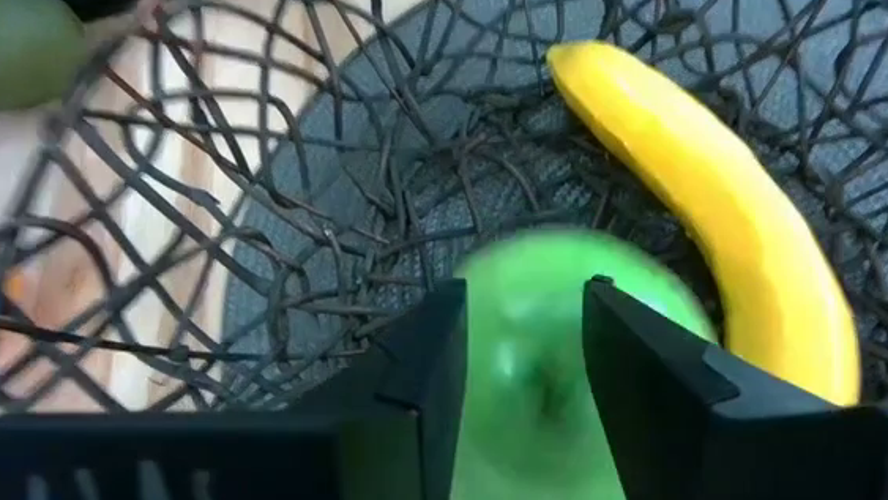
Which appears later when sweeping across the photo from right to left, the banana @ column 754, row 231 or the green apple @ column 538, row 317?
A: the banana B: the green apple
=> B
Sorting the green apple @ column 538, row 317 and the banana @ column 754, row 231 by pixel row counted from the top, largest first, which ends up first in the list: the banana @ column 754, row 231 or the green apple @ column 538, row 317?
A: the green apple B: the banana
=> A
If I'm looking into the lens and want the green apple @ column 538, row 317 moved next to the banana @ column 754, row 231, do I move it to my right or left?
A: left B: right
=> A
